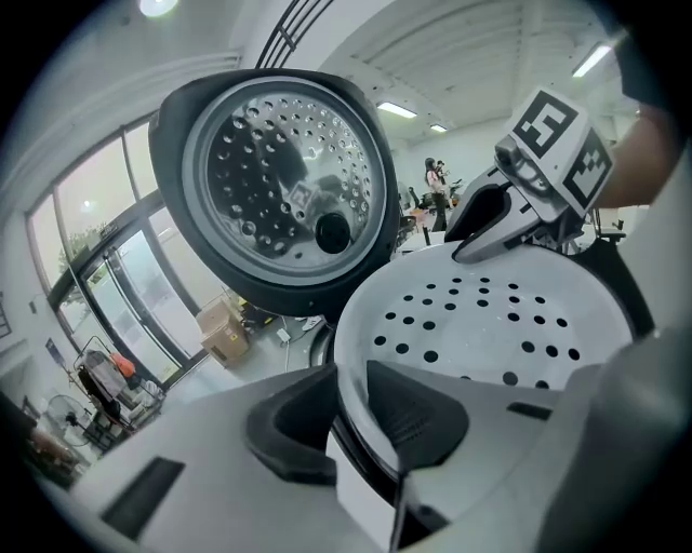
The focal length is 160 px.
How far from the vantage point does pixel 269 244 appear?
0.141 m

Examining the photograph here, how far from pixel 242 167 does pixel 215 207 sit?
0.041m

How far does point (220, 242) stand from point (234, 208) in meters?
0.031

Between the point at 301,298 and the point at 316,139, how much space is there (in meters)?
0.169

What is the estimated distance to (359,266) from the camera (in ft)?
0.658

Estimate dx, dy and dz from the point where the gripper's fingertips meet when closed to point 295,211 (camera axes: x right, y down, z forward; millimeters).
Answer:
(-60, -121, 38)

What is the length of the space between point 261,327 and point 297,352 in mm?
1096

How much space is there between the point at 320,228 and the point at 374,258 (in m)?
0.083

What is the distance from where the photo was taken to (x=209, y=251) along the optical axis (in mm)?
100

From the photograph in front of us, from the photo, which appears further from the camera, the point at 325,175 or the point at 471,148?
the point at 471,148

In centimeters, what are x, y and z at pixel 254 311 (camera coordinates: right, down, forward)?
(-141.5, 46.8, 222.6)

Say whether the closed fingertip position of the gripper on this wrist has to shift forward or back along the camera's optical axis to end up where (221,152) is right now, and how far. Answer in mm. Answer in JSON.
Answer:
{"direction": "back", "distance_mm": 20}

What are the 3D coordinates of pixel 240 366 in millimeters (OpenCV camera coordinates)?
(-1368, 1089, 1697)

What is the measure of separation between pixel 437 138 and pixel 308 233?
6537 millimetres

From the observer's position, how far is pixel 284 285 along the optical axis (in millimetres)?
144

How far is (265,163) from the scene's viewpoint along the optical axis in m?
0.118

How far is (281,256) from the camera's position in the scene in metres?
0.145

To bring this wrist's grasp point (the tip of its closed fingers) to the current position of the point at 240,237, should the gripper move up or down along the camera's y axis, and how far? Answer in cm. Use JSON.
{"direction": "up", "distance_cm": 9.0}

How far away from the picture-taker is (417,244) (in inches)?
57.82

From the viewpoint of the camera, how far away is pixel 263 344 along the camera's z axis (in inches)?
75.92

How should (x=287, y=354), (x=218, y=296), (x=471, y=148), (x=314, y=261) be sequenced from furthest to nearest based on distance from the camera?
(x=471, y=148) > (x=218, y=296) > (x=287, y=354) > (x=314, y=261)

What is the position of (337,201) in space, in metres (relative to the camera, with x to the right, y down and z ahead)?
(-0.013, -0.092, 0.179)

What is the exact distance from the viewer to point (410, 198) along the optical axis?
5.272 meters

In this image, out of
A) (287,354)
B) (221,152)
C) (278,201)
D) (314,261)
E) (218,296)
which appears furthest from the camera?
(218,296)

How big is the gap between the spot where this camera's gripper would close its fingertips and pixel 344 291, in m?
0.087

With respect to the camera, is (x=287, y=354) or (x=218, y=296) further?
(x=218, y=296)
